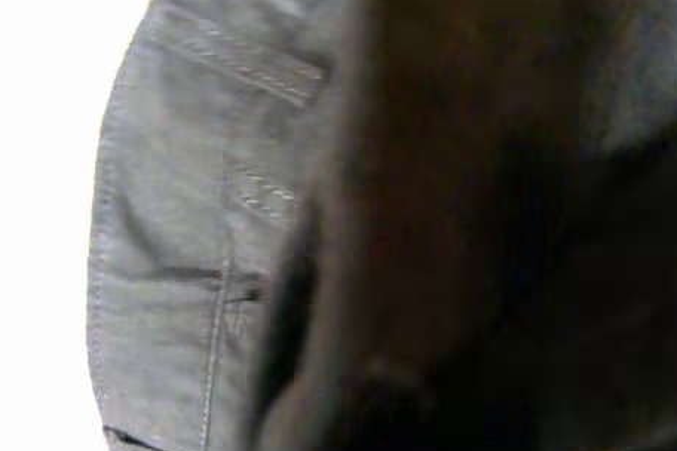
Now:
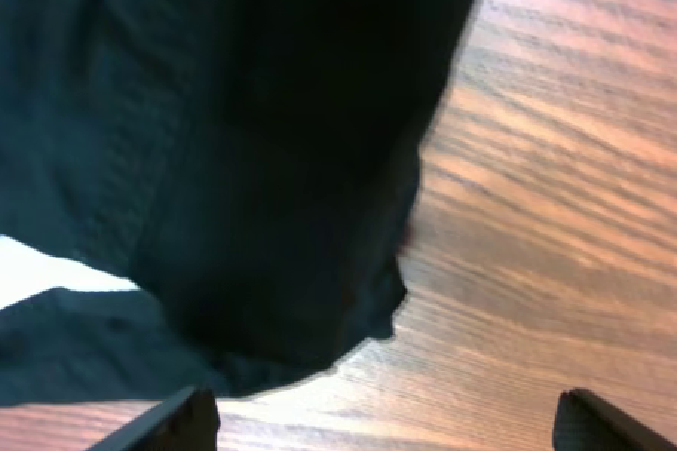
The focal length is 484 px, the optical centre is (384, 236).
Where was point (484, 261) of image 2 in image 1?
out of view
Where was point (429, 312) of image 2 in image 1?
out of view
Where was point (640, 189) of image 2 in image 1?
out of view
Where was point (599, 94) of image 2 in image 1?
out of view
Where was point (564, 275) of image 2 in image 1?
out of view
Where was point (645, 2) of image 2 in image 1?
out of view
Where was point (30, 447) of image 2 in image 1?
out of view
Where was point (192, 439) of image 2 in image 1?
on the gripper
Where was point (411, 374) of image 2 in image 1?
out of view
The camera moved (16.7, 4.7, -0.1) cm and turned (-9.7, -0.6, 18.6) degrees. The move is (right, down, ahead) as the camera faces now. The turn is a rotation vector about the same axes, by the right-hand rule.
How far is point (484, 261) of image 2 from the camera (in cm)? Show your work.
Same point in image 1: out of view, so can't triangulate
Estimated depth: about 20.4 cm
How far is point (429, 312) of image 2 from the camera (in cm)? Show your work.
Same point in image 1: out of view, so can't triangulate
Estimated depth: about 21.4 cm
